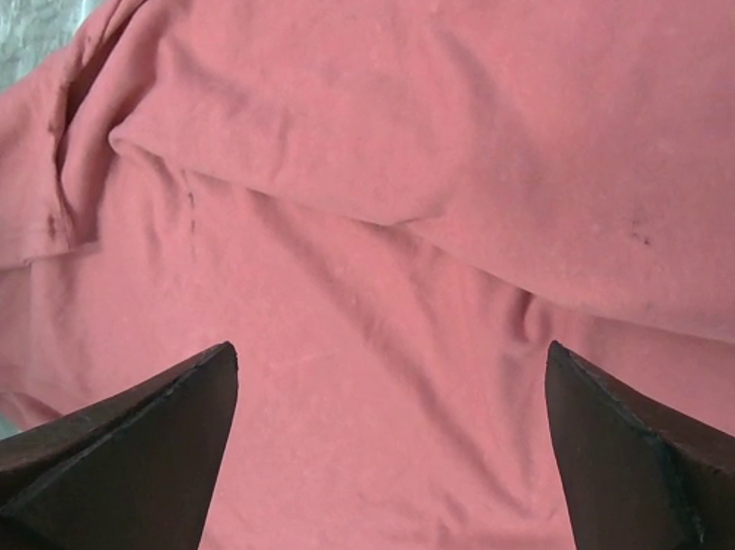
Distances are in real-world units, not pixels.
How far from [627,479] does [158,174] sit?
12.42 inches

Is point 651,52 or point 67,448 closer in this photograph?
point 67,448

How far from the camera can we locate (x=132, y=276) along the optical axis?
366mm

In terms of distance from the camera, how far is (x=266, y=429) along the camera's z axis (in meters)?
0.335

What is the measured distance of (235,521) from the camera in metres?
0.359

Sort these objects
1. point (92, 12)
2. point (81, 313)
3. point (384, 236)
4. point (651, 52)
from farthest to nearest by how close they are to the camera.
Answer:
point (81, 313)
point (92, 12)
point (384, 236)
point (651, 52)

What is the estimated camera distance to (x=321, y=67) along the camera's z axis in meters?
0.285

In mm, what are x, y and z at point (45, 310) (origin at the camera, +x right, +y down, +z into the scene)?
(-219, 24, 409)

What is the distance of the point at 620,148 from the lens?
22.7 cm

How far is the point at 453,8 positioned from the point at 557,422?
191 mm

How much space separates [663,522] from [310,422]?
260 millimetres

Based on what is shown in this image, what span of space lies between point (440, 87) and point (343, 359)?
0.142 m

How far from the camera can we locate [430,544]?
296mm

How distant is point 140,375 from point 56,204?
0.377 feet

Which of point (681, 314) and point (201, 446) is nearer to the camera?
point (201, 446)

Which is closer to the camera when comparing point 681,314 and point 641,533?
point 641,533

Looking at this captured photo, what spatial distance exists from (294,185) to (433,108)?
8.1 cm

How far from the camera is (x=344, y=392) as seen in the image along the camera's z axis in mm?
307

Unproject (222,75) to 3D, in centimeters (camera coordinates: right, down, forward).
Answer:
(-7.6, -10.4, 31.2)

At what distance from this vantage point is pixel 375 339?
29.3 cm

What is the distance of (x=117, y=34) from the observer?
13.14 inches

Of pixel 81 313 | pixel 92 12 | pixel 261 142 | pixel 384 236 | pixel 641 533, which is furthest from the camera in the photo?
pixel 81 313

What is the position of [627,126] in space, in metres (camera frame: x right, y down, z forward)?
(0.104, -0.059, 0.225)
